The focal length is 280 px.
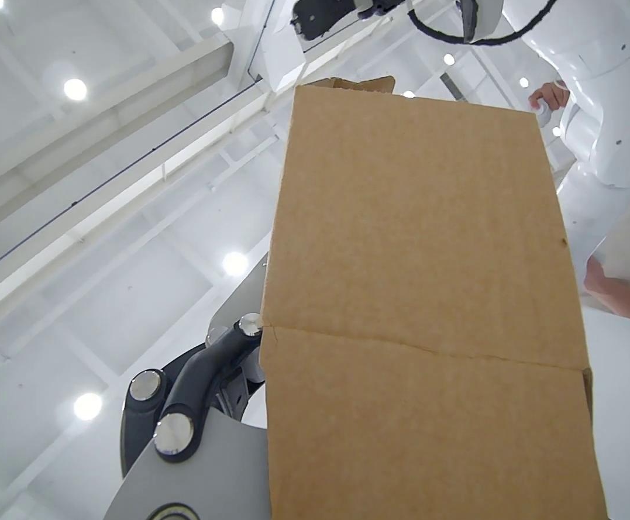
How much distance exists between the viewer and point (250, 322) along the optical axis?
85 millimetres

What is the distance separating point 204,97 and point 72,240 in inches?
101.56

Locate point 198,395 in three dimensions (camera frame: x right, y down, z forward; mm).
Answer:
(-29, 33, 67)

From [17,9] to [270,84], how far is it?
120.02 inches

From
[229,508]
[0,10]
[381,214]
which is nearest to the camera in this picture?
[229,508]

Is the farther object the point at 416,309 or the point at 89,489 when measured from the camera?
the point at 89,489

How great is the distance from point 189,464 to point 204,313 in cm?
413.8

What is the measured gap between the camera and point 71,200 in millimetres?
3121

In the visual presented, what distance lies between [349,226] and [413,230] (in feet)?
0.05

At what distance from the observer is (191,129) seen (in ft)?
11.23

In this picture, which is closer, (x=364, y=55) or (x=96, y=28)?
(x=96, y=28)

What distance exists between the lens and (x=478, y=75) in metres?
4.68

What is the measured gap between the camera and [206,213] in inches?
151.76

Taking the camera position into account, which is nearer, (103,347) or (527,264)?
(527,264)

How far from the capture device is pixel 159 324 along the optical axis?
3632 mm

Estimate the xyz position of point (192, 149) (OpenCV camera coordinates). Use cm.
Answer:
(-167.7, -146.2, 354.4)

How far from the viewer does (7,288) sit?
2.78 meters

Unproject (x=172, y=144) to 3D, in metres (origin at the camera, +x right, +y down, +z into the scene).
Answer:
(-1.839, -1.455, 3.328)

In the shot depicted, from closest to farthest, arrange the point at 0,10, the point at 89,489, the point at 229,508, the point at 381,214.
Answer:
the point at 229,508
the point at 381,214
the point at 0,10
the point at 89,489

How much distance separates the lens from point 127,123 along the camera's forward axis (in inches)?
127.95

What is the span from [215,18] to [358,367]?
16.340ft

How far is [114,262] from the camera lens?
3436 millimetres

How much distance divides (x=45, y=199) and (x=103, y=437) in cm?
306.5
